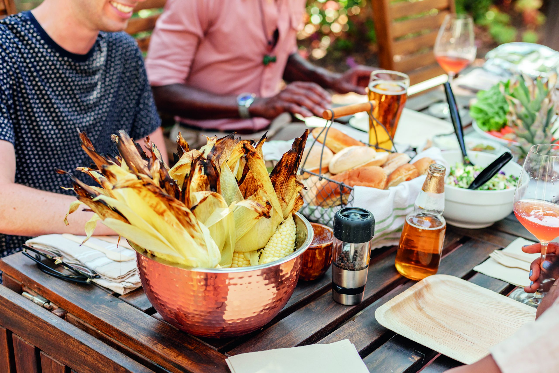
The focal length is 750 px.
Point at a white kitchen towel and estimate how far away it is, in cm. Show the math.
Pixel: (95, 261)
Opposite edges: (27, 239), (140, 281)
Apparent size = √((140 - 27)² + (281 - 239)²) = 121 px
True size ≈ 18.8 cm
Depth = focal length × true size / apparent size = 750 × 18.8 / 121 = 116.5 cm
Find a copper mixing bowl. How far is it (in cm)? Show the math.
Pixel: (223, 290)
Opposite edges: (151, 302), (298, 277)
Apparent size = √((298 - 151)² + (302 - 277)²) = 149 px
True size ≈ 19.8 cm
Depth = focal length × true size / apparent size = 750 × 19.8 / 149 = 99.7 cm
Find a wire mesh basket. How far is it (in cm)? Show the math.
Pixel: (323, 182)
Opposite edges: (312, 220), (359, 104)
Apparent size = √((359 - 312)² + (220 - 104)²) = 125 px
True size ≈ 21.8 cm
Depth = focal length × true size / apparent size = 750 × 21.8 / 125 = 130.8 cm
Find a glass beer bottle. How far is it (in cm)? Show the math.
Pixel: (423, 229)
Opposite edges: (413, 279), (439, 165)
Apparent size = √((439 - 413)² + (279 - 165)²) = 117 px
True size ≈ 18.7 cm
Depth = focal length × true size / apparent size = 750 × 18.7 / 117 = 119.9 cm
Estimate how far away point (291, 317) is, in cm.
109.6
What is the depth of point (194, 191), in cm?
98.6
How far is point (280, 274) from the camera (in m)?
0.993
